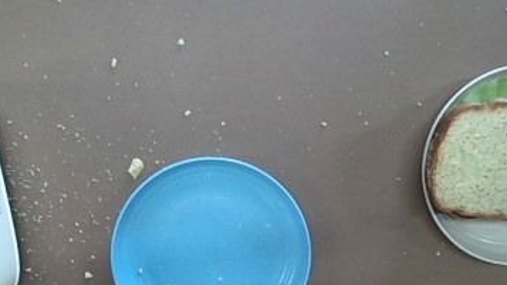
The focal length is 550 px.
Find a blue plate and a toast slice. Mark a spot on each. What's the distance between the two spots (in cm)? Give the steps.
Blue plate: at (209, 244), depth ≈ 56.1 cm
Toast slice: at (506, 156), depth ≈ 53.3 cm
Difference in the image plane ≈ 30.2 cm
Depth difference = 56.1 - 53.3 = 2.8 cm
Straight-line distance = √(difference in the image plane² + depth difference²) = √(30.2² + 2.8²) = 30.3 cm
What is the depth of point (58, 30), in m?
0.536
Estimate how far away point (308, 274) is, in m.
0.547
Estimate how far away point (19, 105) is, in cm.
54.5
